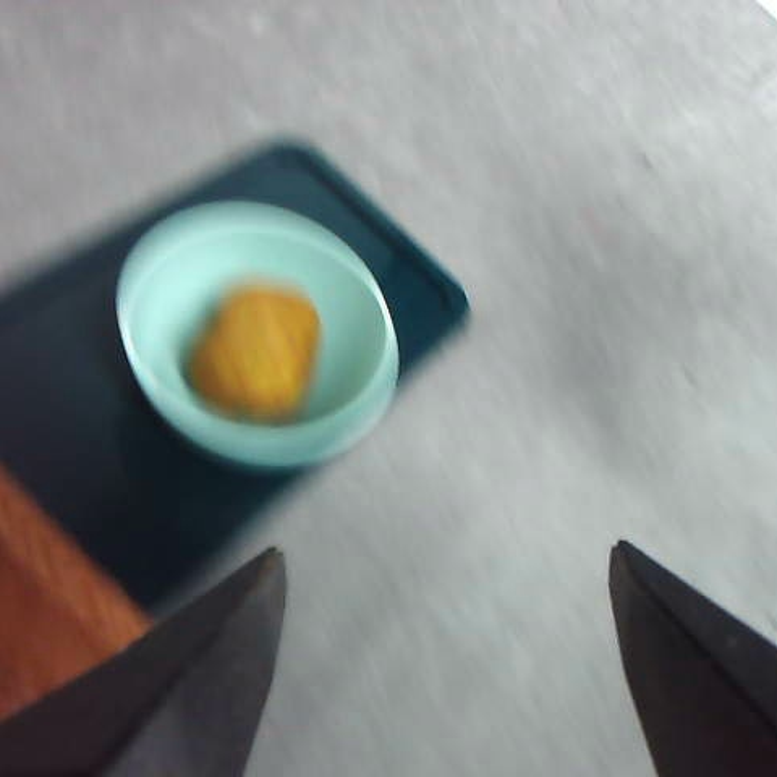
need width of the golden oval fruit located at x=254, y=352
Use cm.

5.9cm.

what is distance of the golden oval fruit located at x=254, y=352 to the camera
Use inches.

13.6in.

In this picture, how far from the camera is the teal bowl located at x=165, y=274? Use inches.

13.9in.

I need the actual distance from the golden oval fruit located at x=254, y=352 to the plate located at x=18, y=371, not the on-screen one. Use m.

0.107m.

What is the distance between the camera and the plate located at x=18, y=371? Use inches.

13.4in.

